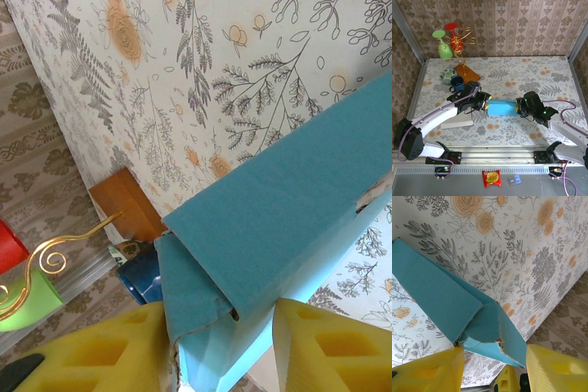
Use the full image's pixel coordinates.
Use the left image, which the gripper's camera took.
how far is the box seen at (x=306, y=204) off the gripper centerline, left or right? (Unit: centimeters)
For the box seen at (x=306, y=204): 2.3 cm to the right.
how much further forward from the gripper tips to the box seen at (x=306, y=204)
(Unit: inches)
The box seen at (x=306, y=204) is 0.3 in ahead.
